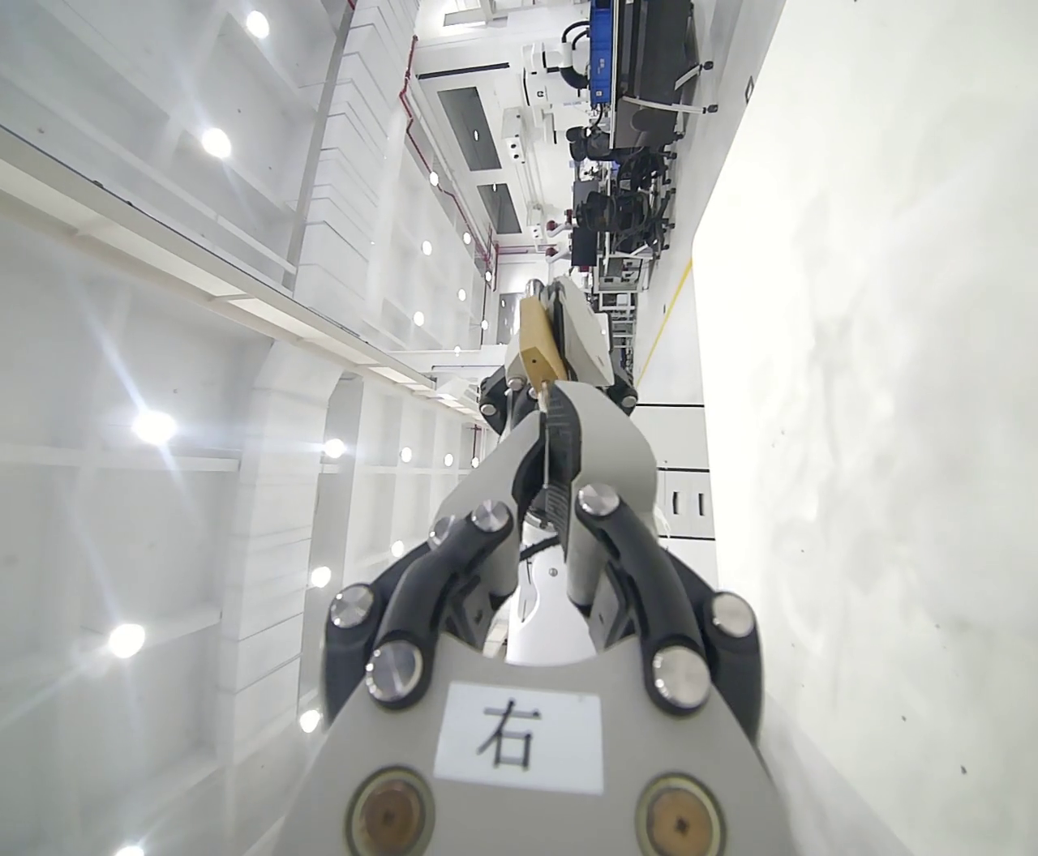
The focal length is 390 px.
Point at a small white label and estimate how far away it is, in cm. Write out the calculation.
Pixel: (499, 735)
Edge pixels: (440, 730), (602, 746)
Apparent span = √((602 - 440)² + (746 - 730)²) = 163 px
True span ≈ 2.5 cm
Depth = focal length · true span / apparent span = 390 · 2.5 / 163 = 6.0 cm
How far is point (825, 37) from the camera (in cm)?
26.3
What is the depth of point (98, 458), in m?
2.576
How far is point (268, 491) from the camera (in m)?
3.783
